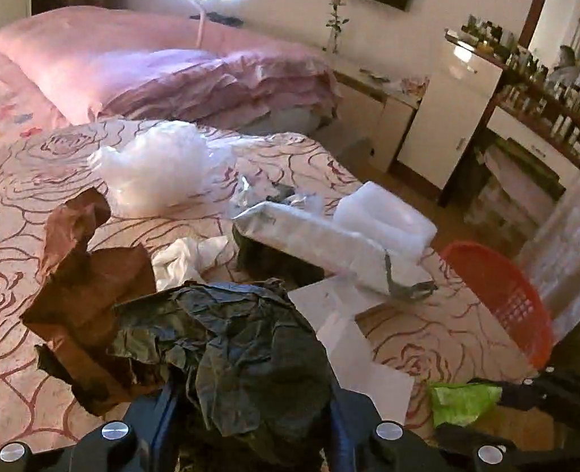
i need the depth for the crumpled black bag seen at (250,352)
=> about 93 mm
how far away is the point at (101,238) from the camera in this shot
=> about 240 mm
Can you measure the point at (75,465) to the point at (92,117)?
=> about 638 mm
